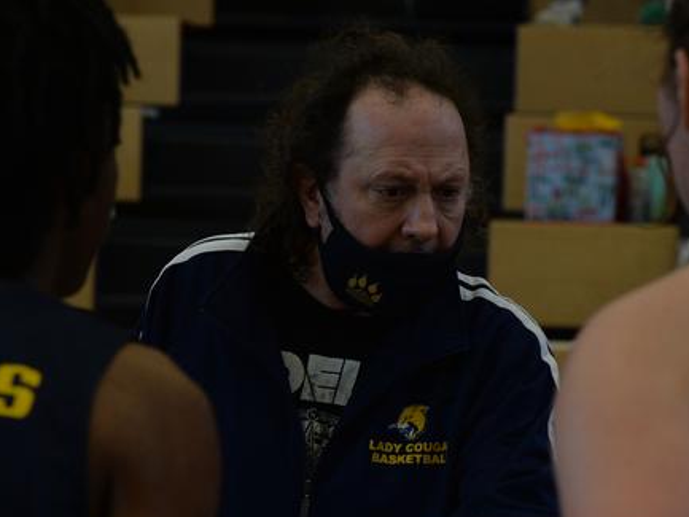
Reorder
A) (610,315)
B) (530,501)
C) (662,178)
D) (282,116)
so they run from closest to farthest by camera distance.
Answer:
(610,315) < (530,501) < (282,116) < (662,178)

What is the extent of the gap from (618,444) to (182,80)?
1220 centimetres

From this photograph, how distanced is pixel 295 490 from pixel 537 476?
303 mm

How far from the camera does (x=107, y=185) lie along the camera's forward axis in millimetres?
2763

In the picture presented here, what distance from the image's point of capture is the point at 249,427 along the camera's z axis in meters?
4.22

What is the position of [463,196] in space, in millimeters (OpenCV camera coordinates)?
(160, -83, 4492)

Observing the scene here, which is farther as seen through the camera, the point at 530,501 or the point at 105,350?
the point at 530,501

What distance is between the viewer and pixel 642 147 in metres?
11.9

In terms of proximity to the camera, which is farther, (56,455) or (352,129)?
(352,129)

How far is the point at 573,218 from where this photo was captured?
11.5 metres

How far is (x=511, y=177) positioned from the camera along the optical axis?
12194 millimetres

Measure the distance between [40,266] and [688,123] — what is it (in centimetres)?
53

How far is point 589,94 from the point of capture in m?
12.8

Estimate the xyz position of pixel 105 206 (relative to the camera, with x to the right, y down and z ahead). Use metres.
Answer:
(-0.20, -0.04, 2.76)

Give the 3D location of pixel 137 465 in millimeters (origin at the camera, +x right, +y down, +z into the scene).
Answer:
(-155, 155, 2506)

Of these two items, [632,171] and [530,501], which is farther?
[632,171]

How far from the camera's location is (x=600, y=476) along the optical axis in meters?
2.30

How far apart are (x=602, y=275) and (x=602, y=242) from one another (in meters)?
0.11

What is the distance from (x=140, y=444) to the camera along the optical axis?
8.23ft

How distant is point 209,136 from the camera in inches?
527

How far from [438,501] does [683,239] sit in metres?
7.48

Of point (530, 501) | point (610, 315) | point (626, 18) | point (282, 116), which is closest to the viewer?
point (610, 315)

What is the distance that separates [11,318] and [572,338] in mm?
8840
